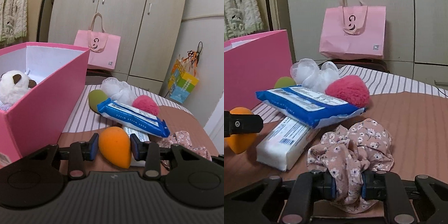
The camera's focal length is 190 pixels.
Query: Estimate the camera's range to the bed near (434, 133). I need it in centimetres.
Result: 21.0
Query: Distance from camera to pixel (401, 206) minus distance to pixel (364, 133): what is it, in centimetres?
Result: -9.5
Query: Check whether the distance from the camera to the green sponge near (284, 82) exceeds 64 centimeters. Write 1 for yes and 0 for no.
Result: 0
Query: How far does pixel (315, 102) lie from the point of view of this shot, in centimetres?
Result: 22.3
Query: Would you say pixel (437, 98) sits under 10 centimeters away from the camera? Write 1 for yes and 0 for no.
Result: 0
